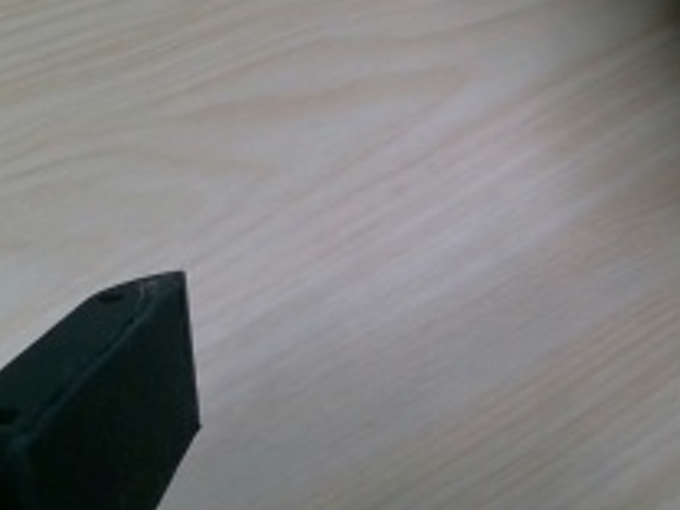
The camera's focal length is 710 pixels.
The depth of the spot at <521, 289> is 15.1 cm.
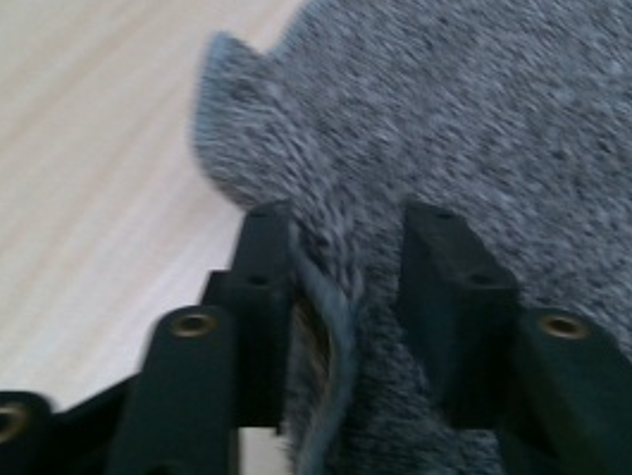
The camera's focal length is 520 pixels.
The depth of the spot at <385, 139> is 16.8 cm.
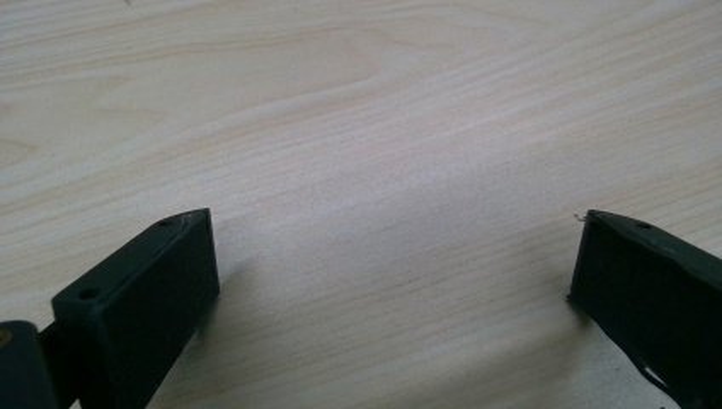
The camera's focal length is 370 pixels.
The depth of the spot at <445, 355> is 9.6 cm.
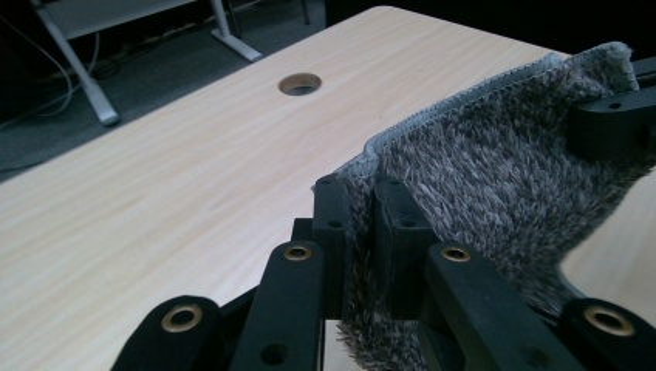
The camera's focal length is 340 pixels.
The depth of the spot at <638, 206> is 24.2 cm.
